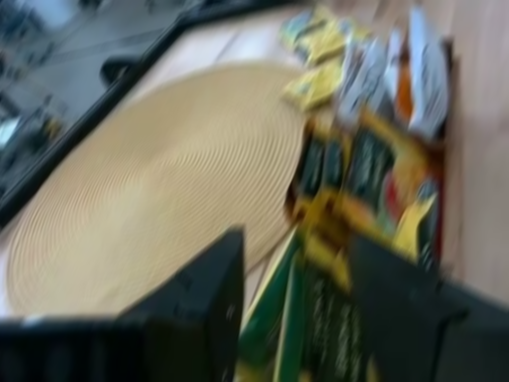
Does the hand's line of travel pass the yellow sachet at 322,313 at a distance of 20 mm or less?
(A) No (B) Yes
(A)
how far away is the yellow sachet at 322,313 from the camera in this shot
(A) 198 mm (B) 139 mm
(B)
